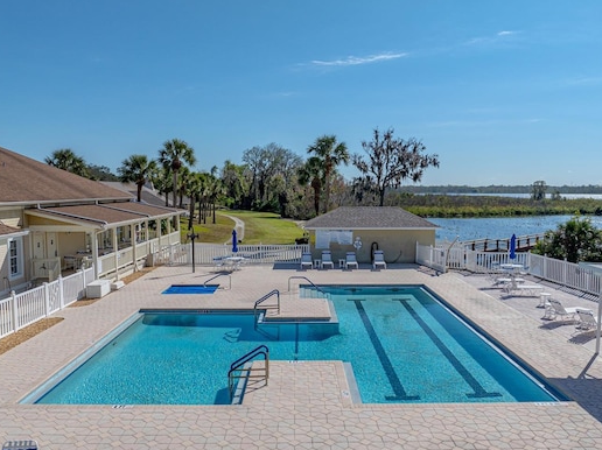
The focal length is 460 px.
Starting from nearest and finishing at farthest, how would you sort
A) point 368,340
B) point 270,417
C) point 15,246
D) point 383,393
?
point 270,417, point 383,393, point 368,340, point 15,246

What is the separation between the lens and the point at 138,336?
13.8 metres

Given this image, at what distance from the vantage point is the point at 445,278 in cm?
2077

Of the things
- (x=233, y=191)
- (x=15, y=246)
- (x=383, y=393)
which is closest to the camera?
(x=383, y=393)

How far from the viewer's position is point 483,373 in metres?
10.6

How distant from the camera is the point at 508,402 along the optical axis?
8.59 metres

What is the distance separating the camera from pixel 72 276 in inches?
637

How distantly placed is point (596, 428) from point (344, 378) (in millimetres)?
4535

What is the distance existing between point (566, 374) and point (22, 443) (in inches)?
391

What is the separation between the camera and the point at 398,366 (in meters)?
11.2

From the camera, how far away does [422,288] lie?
63.4 feet

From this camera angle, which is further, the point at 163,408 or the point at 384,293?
the point at 384,293

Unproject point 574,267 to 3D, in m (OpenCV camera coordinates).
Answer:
(10.72, 1.67, 17.70)

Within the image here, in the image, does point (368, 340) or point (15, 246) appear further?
point (15, 246)

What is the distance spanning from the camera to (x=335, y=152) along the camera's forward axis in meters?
40.7

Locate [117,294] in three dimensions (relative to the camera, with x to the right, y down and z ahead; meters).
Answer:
(-7.05, 2.67, 17.57)

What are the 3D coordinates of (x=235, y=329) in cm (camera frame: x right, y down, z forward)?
(-207, 330, 1435)

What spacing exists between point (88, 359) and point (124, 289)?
728 centimetres

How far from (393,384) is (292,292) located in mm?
8505

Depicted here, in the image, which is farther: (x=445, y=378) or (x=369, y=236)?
(x=369, y=236)

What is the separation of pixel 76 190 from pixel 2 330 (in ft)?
38.7

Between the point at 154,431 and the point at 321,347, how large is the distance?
606cm

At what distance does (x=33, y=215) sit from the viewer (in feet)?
56.5
